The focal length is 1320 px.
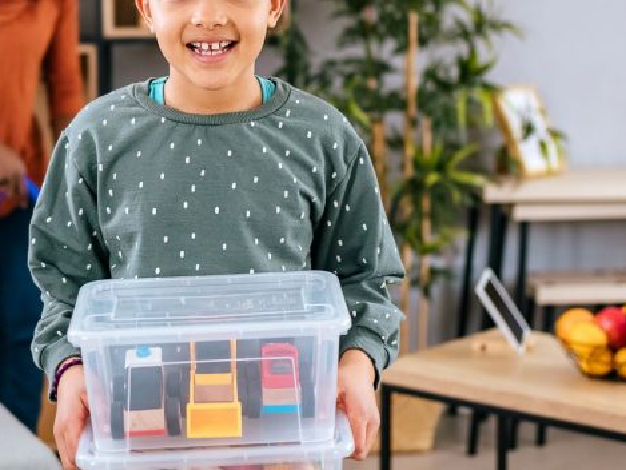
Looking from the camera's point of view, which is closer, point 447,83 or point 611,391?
point 611,391

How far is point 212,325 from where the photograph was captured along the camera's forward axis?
109 centimetres

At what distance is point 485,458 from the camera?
3645 mm

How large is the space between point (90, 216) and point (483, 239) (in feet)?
9.40

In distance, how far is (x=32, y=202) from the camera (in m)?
3.04

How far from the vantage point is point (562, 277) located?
3861 millimetres

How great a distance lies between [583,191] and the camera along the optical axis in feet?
11.8

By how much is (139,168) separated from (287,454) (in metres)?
0.34

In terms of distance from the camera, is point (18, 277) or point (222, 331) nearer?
point (222, 331)

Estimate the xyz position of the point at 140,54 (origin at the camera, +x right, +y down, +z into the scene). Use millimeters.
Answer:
(-504, -529, 3838)

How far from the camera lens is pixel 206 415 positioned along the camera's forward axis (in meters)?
1.10

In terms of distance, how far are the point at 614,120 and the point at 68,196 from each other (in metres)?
3.04

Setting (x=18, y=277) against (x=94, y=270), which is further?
(x=18, y=277)

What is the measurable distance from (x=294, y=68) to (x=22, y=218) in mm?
865

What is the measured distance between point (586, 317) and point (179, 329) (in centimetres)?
160

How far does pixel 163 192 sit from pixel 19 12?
6.18ft

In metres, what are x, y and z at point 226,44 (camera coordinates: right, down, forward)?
(-0.08, -0.18, 1.24)

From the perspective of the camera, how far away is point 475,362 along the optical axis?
2694 mm

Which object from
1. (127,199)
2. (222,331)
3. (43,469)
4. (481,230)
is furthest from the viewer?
(481,230)

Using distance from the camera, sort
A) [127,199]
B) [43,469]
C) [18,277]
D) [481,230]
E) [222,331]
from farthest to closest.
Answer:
1. [481,230]
2. [18,277]
3. [43,469]
4. [127,199]
5. [222,331]

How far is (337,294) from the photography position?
1.16 metres

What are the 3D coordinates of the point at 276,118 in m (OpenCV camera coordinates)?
(-0.04, -0.12, 1.32)

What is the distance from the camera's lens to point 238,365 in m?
1.11
